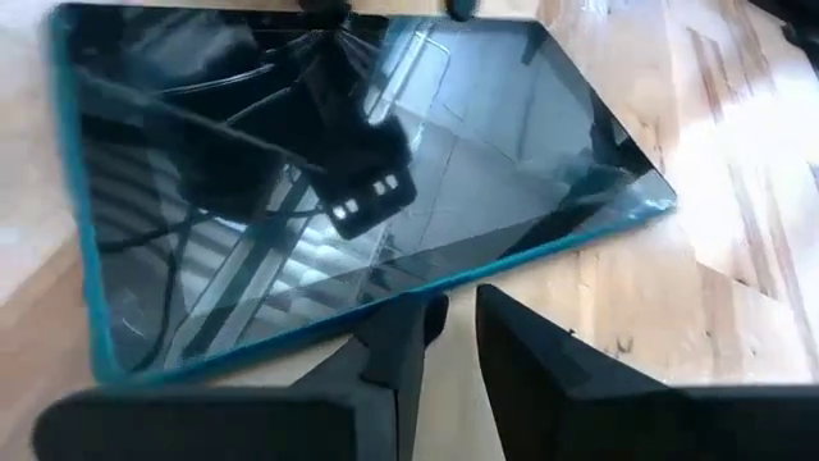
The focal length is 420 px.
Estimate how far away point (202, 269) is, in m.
0.098
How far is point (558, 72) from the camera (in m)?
0.195
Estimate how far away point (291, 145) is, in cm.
12.4
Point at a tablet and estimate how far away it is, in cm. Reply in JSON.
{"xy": [334, 160], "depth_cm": 12.6}
